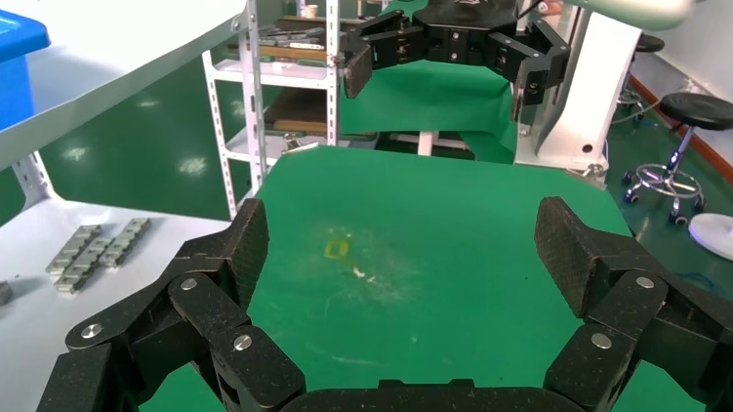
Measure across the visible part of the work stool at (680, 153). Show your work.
Physical size ≈ 57.9 cm
Edge pixels: (662, 194), (707, 95)
Size in the image = √((707 - 662)² + (194 - 95)²) = 109 px
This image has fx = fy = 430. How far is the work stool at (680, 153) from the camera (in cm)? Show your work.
Distance from the camera = focal length · physical size / size in the image = 430 · 57.9 / 109 = 228.4 cm
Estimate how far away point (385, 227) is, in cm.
64.4
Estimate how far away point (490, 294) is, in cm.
54.8
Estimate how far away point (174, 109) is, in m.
2.846
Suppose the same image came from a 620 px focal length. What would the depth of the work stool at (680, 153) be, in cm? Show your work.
Distance from the camera = focal length · physical size / size in the image = 620 · 57.9 / 109 = 329.3 cm
